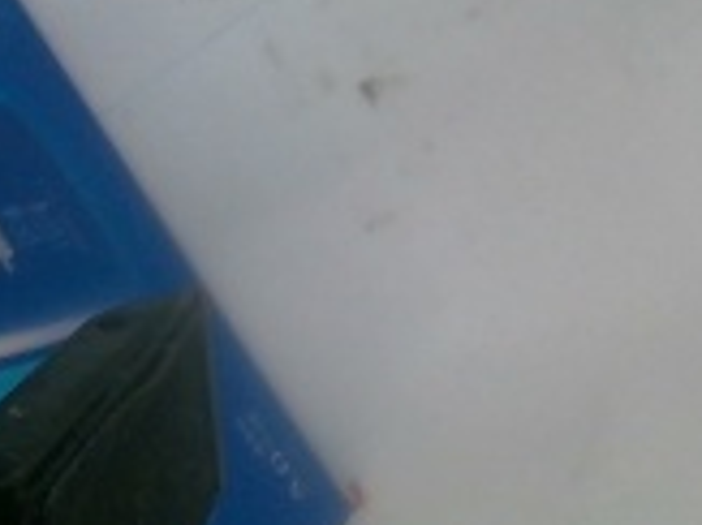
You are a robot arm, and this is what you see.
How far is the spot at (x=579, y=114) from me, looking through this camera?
Roughly 28.4 cm.
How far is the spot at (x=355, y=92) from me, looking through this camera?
Roughly 29.6 cm.
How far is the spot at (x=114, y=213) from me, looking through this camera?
Roughly 28.5 cm.
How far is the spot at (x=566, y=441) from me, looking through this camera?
Roughly 30.4 cm.
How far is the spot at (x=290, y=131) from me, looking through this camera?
Roughly 30.1 cm.
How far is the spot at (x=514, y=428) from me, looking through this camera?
Roughly 30.6 cm.
